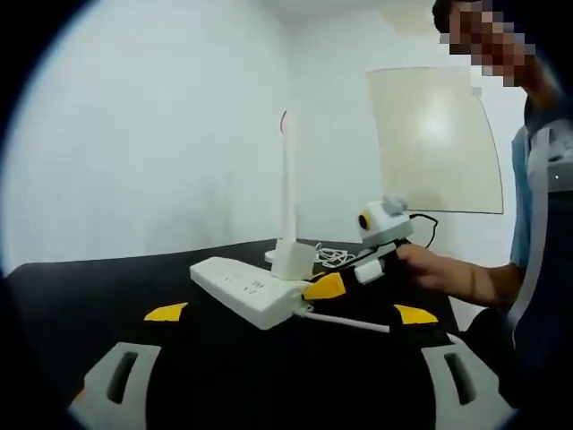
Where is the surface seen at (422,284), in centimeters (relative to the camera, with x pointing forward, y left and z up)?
(20.9, -18.4, -9.1)

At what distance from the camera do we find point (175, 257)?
1.478 ft

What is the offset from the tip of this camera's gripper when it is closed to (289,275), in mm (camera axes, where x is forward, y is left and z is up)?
(105, -1, -19)

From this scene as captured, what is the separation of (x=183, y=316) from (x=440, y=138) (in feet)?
3.064

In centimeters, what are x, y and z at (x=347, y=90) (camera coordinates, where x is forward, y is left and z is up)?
(78.8, -29.4, 66.7)

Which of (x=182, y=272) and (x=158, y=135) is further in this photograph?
(x=158, y=135)

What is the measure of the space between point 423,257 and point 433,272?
0.029m

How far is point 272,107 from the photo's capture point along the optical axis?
0.896 m

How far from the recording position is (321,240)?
895 mm

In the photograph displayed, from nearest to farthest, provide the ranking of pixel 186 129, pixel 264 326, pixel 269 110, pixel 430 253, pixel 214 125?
pixel 264 326
pixel 430 253
pixel 186 129
pixel 214 125
pixel 269 110

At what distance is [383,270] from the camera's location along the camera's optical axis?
21.0cm

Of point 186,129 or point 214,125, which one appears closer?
point 186,129

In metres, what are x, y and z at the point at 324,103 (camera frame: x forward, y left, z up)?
(0.864, -0.178, 0.617)

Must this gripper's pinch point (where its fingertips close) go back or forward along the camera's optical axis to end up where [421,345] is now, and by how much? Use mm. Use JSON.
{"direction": "back", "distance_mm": 69}

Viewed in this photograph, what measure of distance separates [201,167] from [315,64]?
0.952 metres

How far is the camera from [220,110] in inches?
24.90

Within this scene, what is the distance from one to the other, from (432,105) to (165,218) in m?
1.154

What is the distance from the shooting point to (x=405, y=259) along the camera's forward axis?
211mm

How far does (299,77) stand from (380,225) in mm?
1141

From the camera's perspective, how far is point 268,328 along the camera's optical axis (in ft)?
0.555

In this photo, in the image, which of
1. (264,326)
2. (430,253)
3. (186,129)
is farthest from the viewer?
(186,129)

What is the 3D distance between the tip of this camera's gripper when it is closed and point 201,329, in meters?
0.112

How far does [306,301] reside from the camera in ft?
0.693

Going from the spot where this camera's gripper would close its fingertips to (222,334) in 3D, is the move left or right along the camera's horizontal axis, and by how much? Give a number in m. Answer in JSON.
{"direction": "left", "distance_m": 0.065}

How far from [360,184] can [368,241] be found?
1.924 ft

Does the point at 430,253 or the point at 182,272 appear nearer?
the point at 430,253

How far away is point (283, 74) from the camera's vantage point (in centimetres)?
95.7
